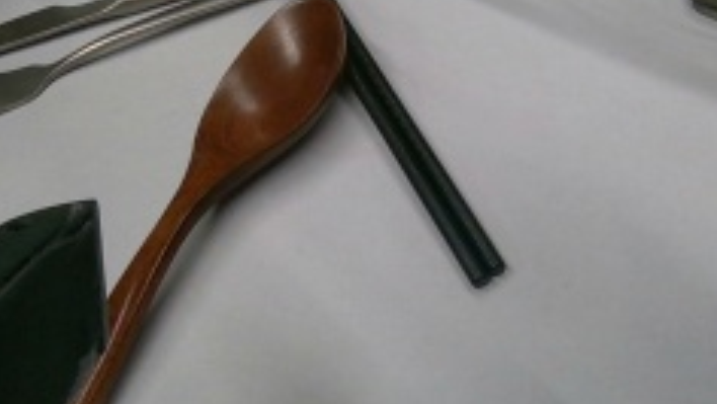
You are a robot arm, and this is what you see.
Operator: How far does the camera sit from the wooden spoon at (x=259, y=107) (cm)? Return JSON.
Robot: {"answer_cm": 18.8}
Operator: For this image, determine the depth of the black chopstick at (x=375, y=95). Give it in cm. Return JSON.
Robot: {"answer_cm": 19.0}
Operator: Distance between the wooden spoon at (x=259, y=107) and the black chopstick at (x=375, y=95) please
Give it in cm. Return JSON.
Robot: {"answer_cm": 3.3}
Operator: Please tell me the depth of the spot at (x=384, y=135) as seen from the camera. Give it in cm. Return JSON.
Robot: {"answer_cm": 18.3}
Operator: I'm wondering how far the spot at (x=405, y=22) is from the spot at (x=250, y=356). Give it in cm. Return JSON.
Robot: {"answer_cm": 12.3}
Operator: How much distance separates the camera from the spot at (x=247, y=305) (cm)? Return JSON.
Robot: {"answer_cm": 16.0}
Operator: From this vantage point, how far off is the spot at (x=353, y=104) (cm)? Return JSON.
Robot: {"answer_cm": 19.8}
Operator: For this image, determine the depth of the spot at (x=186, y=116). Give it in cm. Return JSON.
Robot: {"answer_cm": 21.0}
